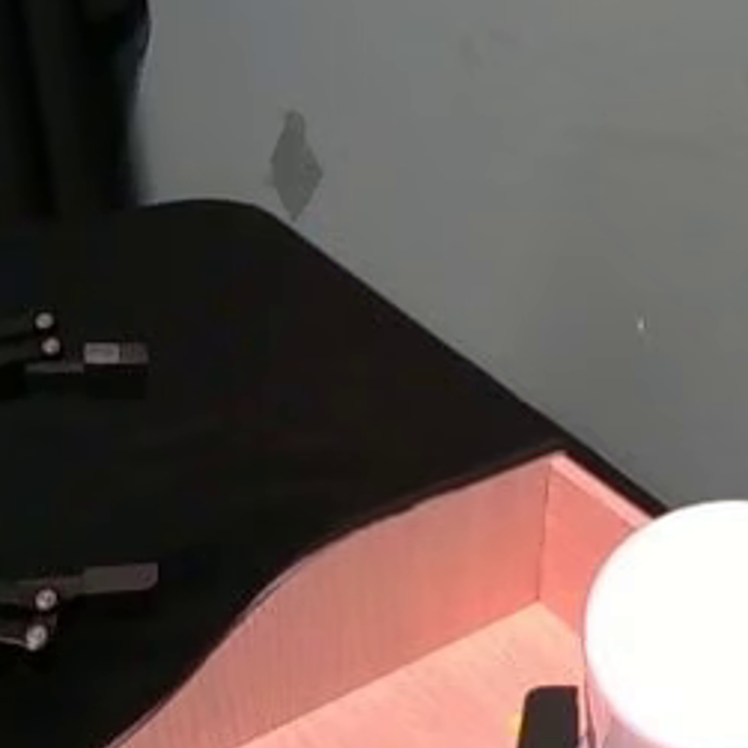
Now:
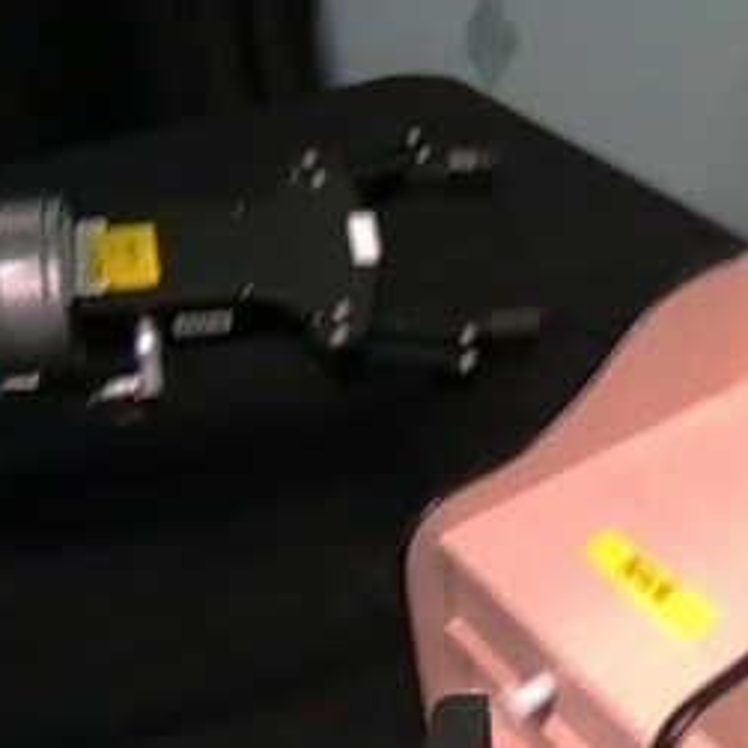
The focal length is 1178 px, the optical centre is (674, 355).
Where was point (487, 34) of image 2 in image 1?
[291, 163]
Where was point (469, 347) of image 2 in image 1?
[46, 614]
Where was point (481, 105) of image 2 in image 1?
[282, 238]
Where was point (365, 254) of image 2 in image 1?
out of view
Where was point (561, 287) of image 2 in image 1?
[310, 469]
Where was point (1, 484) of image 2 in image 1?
out of view
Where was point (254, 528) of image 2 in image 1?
out of view
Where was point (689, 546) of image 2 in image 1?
out of view
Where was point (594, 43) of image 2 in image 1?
[394, 182]
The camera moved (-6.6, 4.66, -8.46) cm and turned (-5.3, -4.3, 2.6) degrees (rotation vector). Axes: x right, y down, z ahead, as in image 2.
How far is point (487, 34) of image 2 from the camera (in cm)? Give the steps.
Same point in image 1: (291, 163)
Lens distortion: small
With the camera's turn undone = (291, 163) rotated by (5.3, 4.3, -2.6) degrees = (370, 70)
Shift in x = 370 - 487 = -117 px
Pixels from centre = 370 - 674 = -304 px
Depth = (focal length * move right - pixels from centre * move ahead) / shift = (1178 * (-6.6) - (-304) * (-8.46)) / (-117) = (-7774.8 - 2571.84) / (-117) = -10346.64 / (-117) = 88.4 cm
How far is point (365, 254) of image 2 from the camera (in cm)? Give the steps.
Same point in image 1: out of view, so can't triangulate
Depth by eye ≈ 40.3 cm
